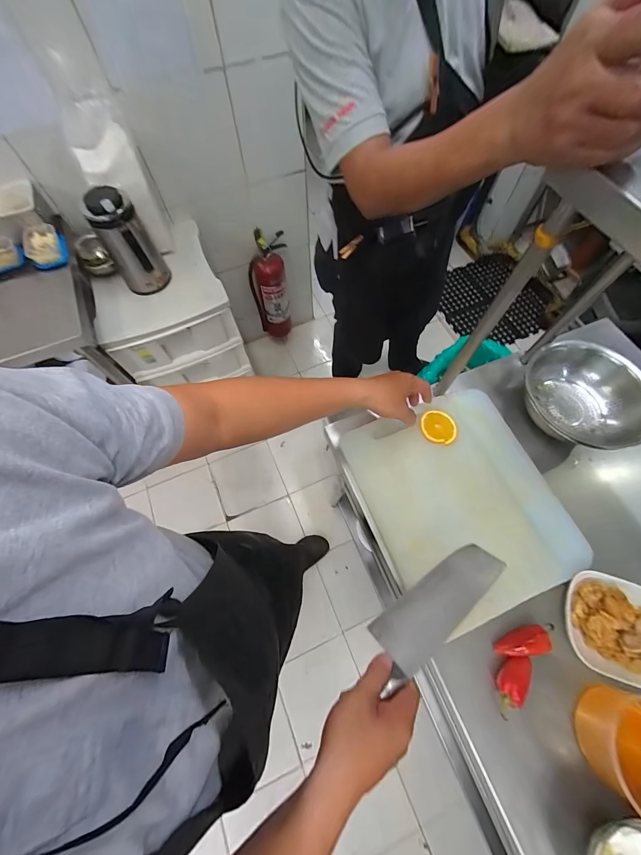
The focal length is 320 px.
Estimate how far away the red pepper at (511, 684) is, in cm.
50.5
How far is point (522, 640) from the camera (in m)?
0.51
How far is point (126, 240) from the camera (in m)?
0.88
